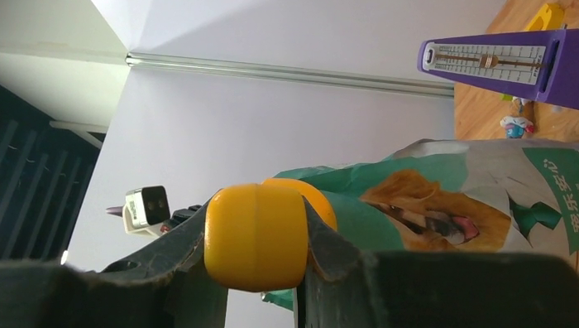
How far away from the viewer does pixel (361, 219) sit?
272 mm
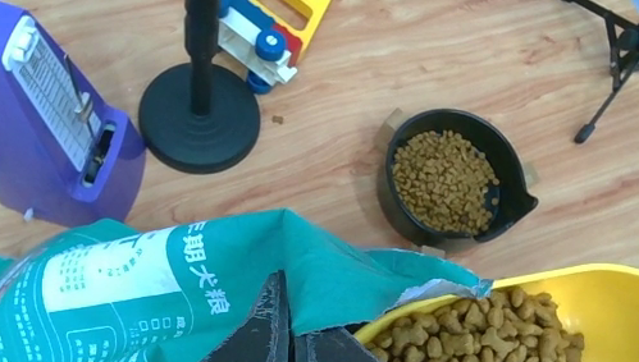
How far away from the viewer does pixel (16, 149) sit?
354 mm
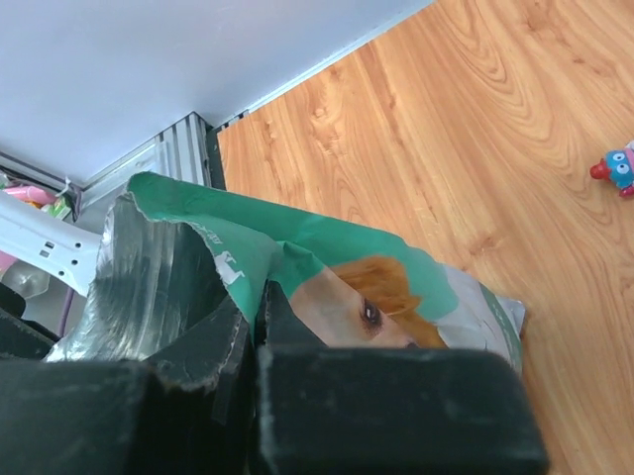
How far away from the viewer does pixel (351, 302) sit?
166 mm
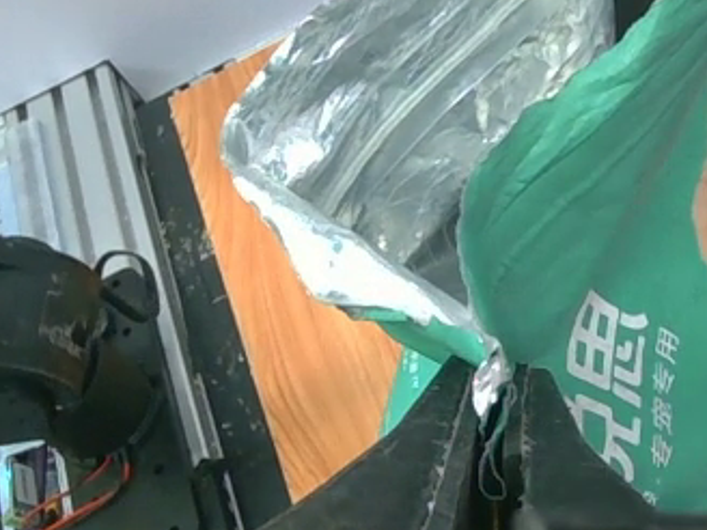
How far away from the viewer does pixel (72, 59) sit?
763 mm
